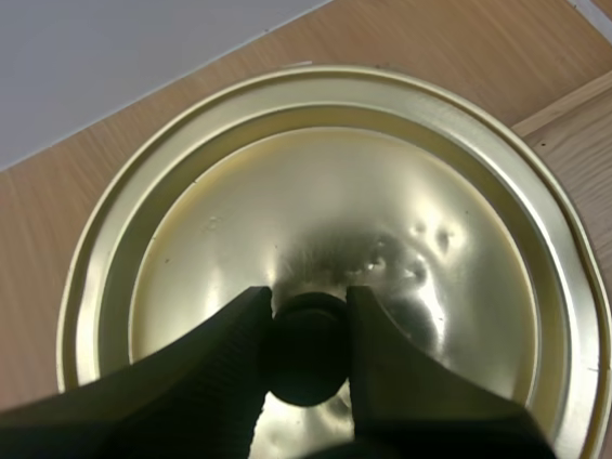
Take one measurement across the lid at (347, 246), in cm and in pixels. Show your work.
Real span ≈ 16.1 cm
Opposite edges: (95, 211), (600, 281)
Span in pixels = √((600 − 95)² + (281 − 211)²) = 510 px
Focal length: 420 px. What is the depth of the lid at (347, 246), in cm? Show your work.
Depth = focal length × real span / span in pixels = 420 × 16.1 / 510 = 13.3 cm
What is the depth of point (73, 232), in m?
0.25
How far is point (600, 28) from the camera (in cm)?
27.0
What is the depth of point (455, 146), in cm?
13.3
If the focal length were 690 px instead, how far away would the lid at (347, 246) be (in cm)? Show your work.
Depth = focal length × real span / span in pixels = 690 × 16.1 / 510 = 21.8 cm
